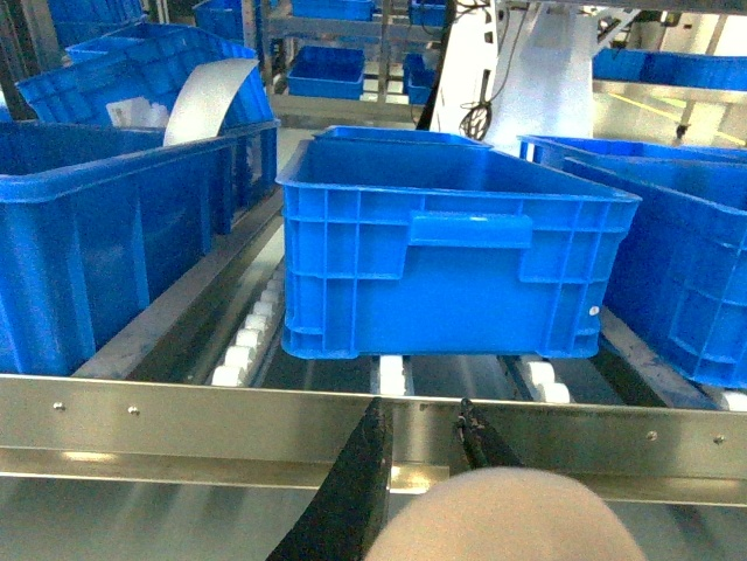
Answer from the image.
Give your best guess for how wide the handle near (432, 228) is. ~28 mm
